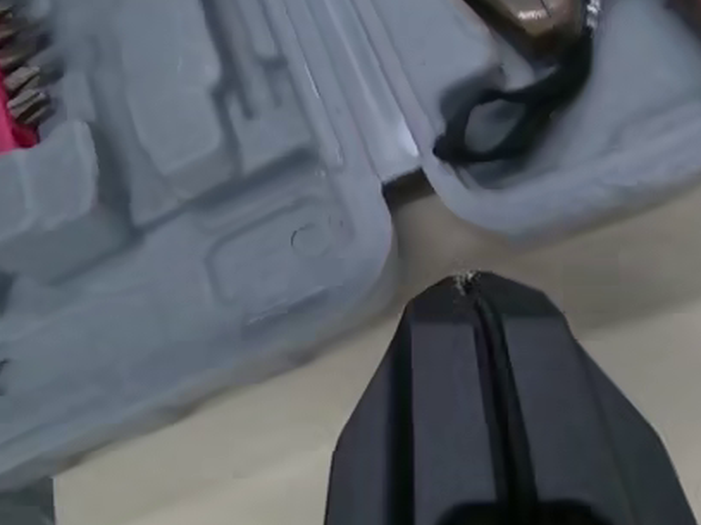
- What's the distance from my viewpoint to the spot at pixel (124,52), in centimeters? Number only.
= 15.3
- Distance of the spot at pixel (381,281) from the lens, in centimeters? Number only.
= 11.3
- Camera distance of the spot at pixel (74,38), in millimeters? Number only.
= 167
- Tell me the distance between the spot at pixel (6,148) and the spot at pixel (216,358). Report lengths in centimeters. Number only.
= 7.1
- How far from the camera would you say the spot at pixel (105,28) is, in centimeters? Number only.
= 16.4
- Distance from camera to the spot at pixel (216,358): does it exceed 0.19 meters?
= No.
